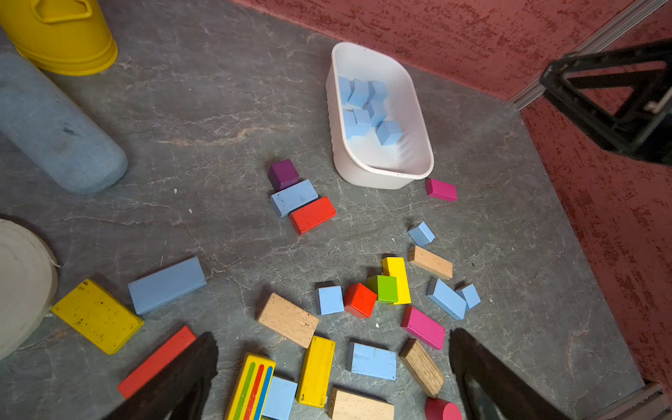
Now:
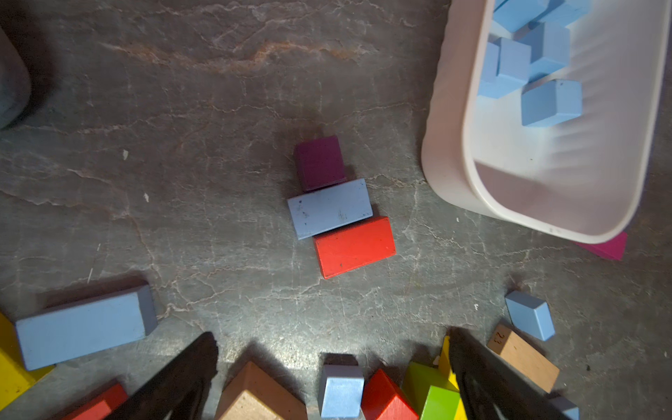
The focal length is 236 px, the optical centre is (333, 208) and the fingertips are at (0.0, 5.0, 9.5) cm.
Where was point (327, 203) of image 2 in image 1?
[293, 193]
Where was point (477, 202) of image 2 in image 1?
[365, 173]
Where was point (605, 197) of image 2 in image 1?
[423, 161]
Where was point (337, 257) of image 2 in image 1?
[305, 219]
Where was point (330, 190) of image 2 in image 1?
[293, 186]
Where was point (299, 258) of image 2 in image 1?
[284, 229]
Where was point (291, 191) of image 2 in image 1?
[270, 195]
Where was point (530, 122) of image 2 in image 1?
[383, 142]
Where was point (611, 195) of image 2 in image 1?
[424, 159]
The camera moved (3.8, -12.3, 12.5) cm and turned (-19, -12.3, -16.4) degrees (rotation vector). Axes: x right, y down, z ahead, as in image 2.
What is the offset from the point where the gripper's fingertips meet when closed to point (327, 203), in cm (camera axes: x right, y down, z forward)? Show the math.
In image 1: (293, 193)
Lens distortion: small
Without the rotation = (293, 193) rotated by (19, 12.3, 16.4) degrees = (361, 107)
Disparity in y = 107 - 203 = -96 px
Pixels from centre = 107 - 208 = -101 px
Depth = (focal length * move down - pixels from centre * move ahead) / disparity = (236 * (-12.3) - (-101) * 12.5) / (-96) = (-2902.8 - (-1262.5)) / (-96) = -1640.3 / (-96) = 17.1 cm
Right of the camera = (x - centre x) * depth / focal length = (327 - 333) * 17.1 / 236 = -0.4 cm
Down from the camera = (y - centre y) * depth / focal length = (203 - 208) * 17.1 / 236 = -0.4 cm
From the fingertips = (right, down, depth) - fingertips = (-0.4, -0.4, 17.1) - (0.0, 5.0, 9.5) = (-0.4, -5.4, 7.6) cm
If I closed now, would that point be between the fingertips? no
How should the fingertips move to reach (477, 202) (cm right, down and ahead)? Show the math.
In image 1: (365, 173)
Lens distortion: small
Without the rotation = (365, 173) rotated by (19, 12.3, 16.4) degrees = (448, 102)
Disparity in y = 102 - 202 = -100 px
Pixels from centre = 102 - 208 = -106 px
Depth = (focal length * move down - pixels from centre * move ahead) / disparity = (236 * (-12.3) - (-106) * 12.5) / (-100) = (-2902.8 - (-1325)) / (-100) = -1577.8 / (-100) = 15.8 cm
Right of the camera = (x - centre x) * depth / focal length = (477 - 333) * 15.8 / 236 = 9.6 cm
Down from the camera = (y - centre y) * depth / focal length = (202 - 208) * 15.8 / 236 = -0.4 cm
From the fingertips = (right, down, depth) - fingertips = (9.6, -0.4, 15.8) - (0.0, 5.0, 9.5) = (9.6, -5.4, 6.3) cm
If I closed now, would that point be between the fingertips? no
